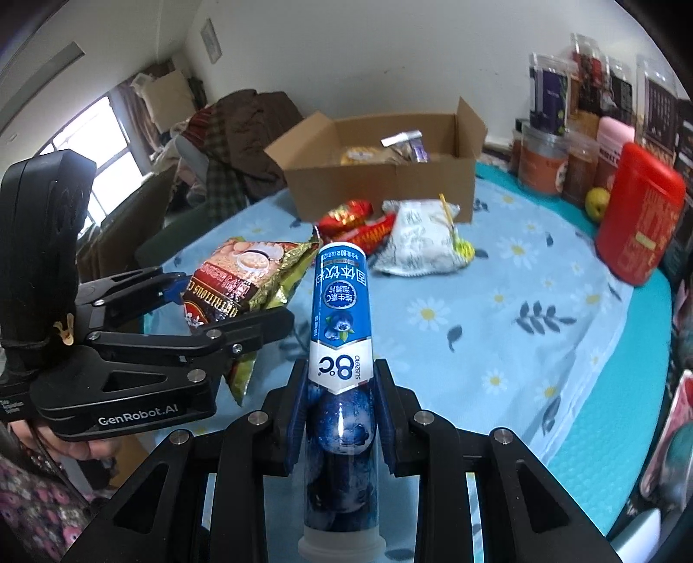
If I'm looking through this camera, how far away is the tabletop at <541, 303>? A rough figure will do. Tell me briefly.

The tabletop at <541, 303> lies at roughly 19 centimetres from the camera.

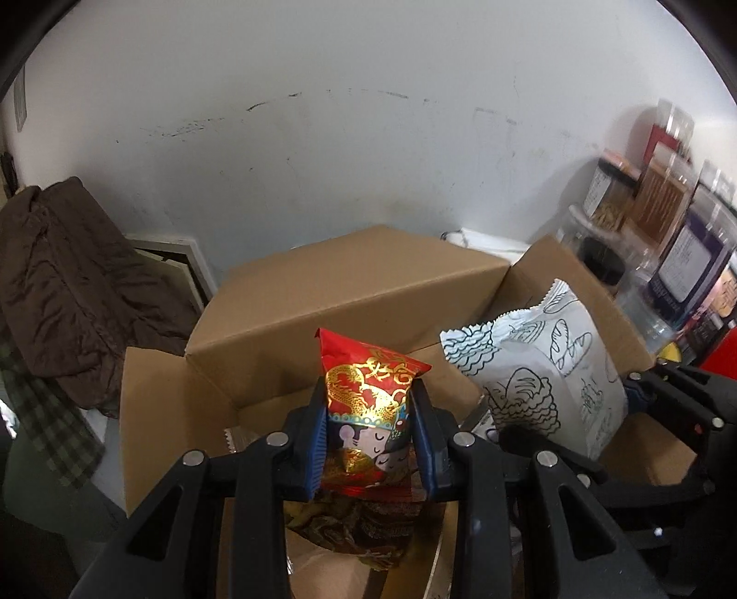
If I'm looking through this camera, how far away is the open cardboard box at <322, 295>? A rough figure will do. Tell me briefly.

The open cardboard box at <322, 295> lies at roughly 17 centimetres from the camera.

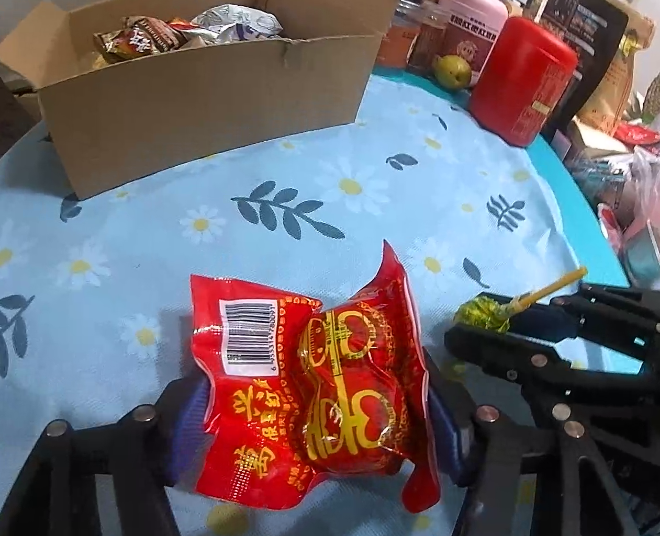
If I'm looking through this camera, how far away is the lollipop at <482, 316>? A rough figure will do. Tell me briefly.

The lollipop at <482, 316> lies at roughly 14 centimetres from the camera.

